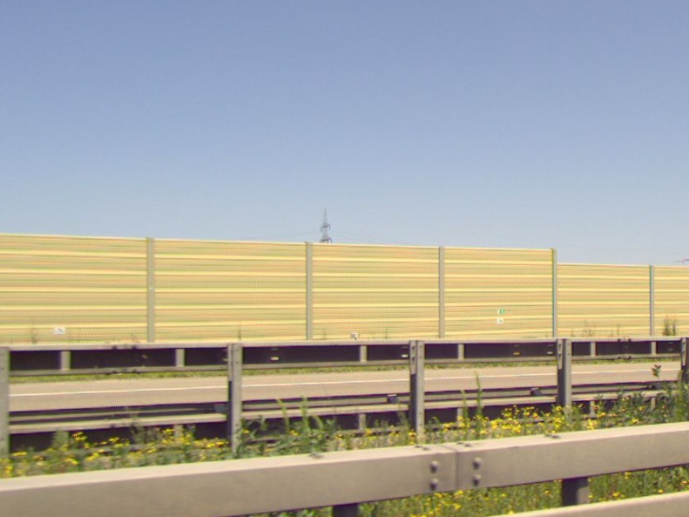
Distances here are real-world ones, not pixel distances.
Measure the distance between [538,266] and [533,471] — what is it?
29.9m

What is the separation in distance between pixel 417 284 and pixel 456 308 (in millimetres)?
1759

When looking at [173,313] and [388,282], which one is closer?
[173,313]

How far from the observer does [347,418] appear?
6.08 meters

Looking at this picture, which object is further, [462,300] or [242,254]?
[462,300]

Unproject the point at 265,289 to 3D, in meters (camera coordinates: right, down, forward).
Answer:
(-2.45, 0.99, 28.31)

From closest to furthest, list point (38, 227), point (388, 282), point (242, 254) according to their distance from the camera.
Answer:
point (38, 227) → point (242, 254) → point (388, 282)

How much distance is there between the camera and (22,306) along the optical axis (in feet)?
84.3

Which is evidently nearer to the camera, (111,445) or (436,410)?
(111,445)

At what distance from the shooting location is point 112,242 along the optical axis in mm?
26605

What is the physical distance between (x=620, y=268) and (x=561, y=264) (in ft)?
10.0

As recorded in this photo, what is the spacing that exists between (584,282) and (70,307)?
741 inches

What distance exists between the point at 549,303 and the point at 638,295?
4593 mm

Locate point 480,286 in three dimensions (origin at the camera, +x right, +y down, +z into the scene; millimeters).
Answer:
(5094, 1008, 31449)

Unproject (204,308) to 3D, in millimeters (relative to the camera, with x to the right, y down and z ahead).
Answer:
(-4263, 1510, 27581)

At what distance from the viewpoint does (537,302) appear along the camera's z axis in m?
32.4

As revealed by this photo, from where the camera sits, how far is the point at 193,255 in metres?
27.5

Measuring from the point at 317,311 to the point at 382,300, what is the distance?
242 centimetres

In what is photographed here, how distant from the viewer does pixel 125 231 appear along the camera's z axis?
1054 inches

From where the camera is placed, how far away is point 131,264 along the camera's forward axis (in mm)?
26799

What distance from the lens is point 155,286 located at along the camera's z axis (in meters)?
27.1

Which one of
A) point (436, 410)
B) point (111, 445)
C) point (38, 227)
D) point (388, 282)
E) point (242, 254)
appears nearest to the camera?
point (111, 445)

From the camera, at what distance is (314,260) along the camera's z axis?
2898 cm
